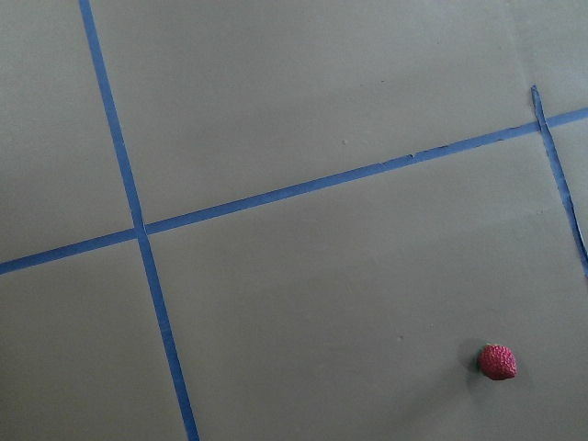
From where this photo was taken, how far away is point (175, 403)?
A: 25 cm B: 59 cm C: 16 cm D: 38 cm
D
Need depth of point (198, 38) from the camera.
A: 67 cm B: 41 cm
B
Measure how far point (337, 421) and point (476, 378) are from each other.
A: 7 cm B: 13 cm C: 4 cm D: 2 cm
B
What's the camera's distance to point (15, 250)?
A: 39 cm B: 80 cm
A
